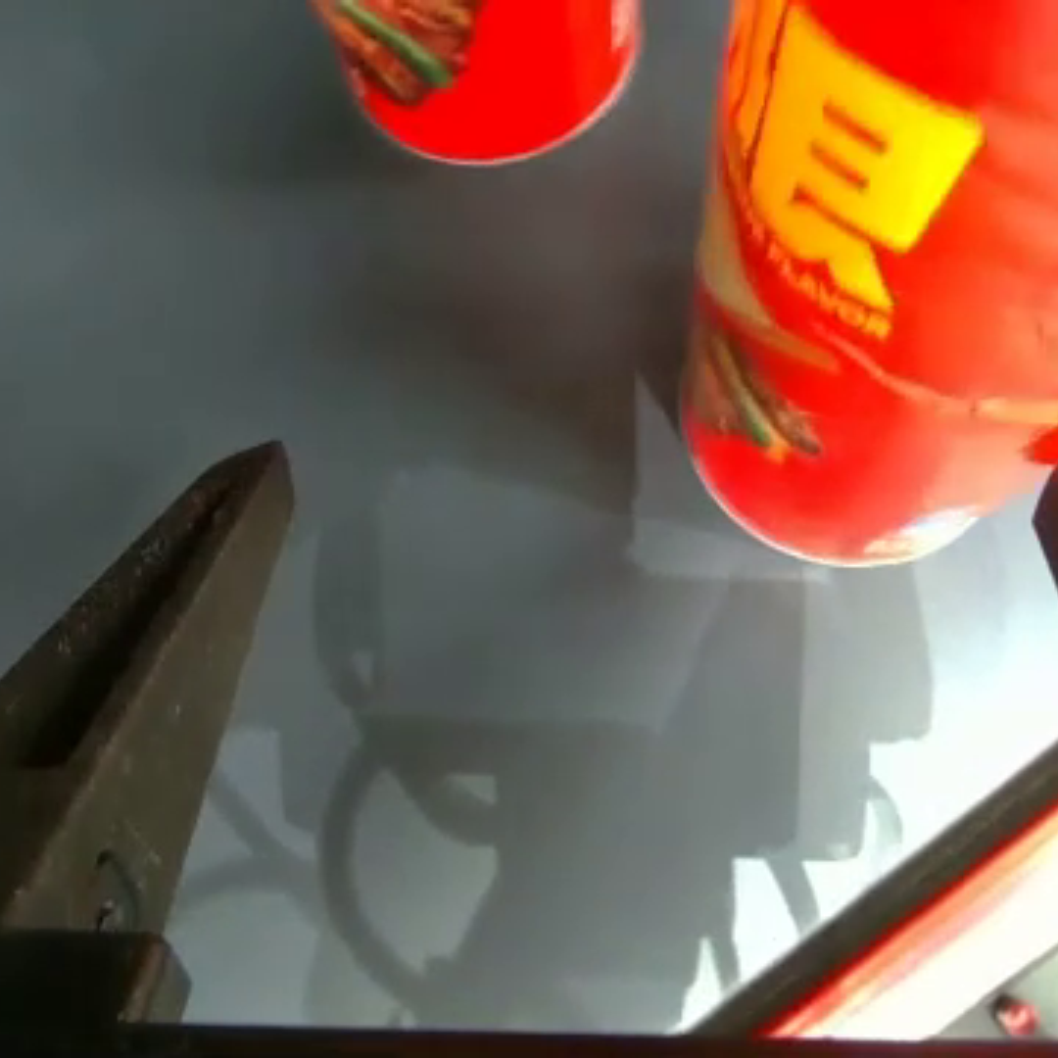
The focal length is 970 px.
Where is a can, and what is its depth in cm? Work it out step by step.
Position in the image: (486, 77)
Endpoints: (351, 82), (621, 82)
Size in the image = 621 − 351 = 270 px
Real size ≈ 5.7 cm
Depth = focal length × real size ÷ size in the image = 970 × 5.7 ÷ 270 = 20.5 cm
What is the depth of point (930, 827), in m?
0.18
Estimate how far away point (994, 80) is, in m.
0.07
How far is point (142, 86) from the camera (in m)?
0.23
